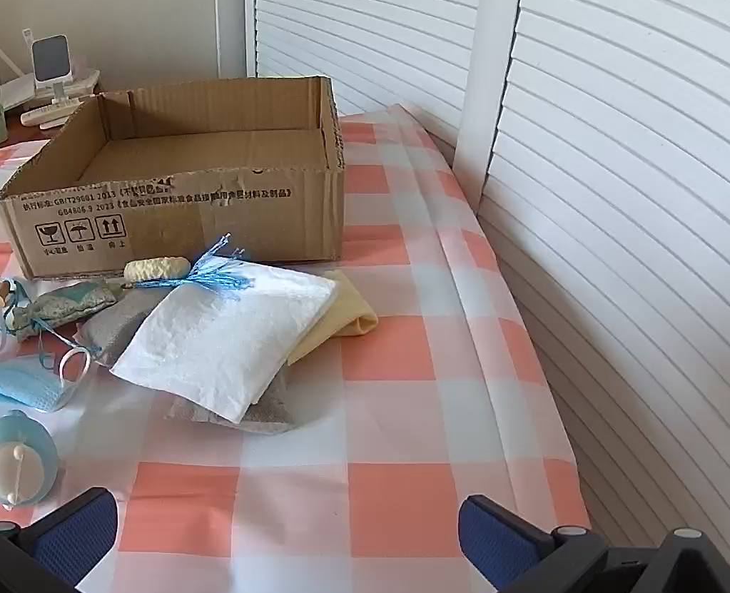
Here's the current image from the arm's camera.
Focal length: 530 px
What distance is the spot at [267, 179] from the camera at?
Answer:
It's roughly 339 mm from the lens.
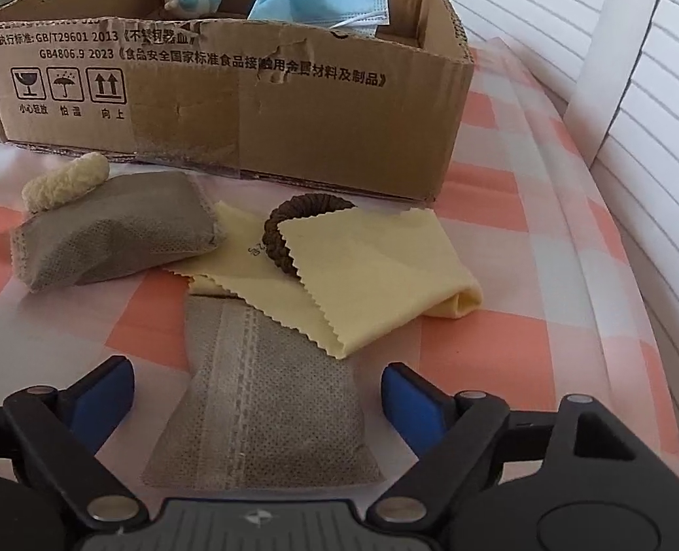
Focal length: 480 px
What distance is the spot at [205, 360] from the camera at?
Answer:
It's roughly 138 mm from the lens.
